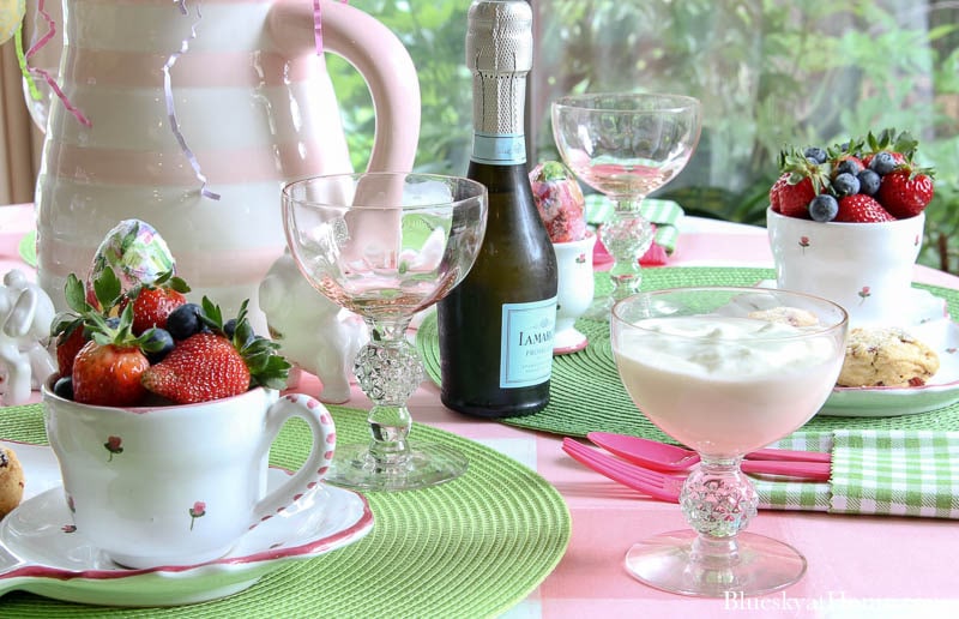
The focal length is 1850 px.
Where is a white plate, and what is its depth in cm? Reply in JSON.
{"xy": [910, 308], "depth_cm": 108.5}
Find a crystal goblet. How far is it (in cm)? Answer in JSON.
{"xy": [387, 288], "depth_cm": 89.0}
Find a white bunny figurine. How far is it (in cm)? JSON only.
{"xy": [312, 329], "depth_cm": 98.3}
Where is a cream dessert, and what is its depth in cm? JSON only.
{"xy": [725, 378], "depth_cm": 76.3}
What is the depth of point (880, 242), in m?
1.043
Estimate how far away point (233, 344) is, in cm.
77.0
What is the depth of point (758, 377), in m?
0.762
